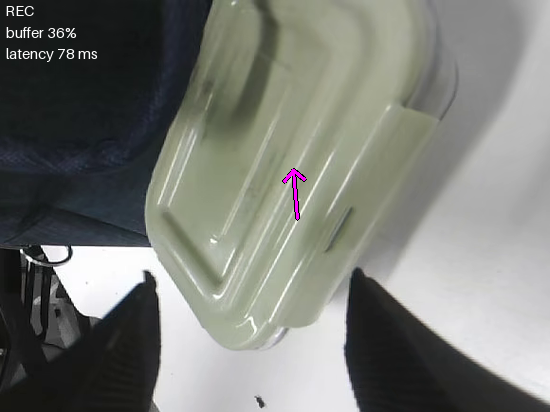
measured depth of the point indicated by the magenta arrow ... 15.1 centimetres
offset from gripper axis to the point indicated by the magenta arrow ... 1.4 centimetres to the right and 2.3 centimetres up
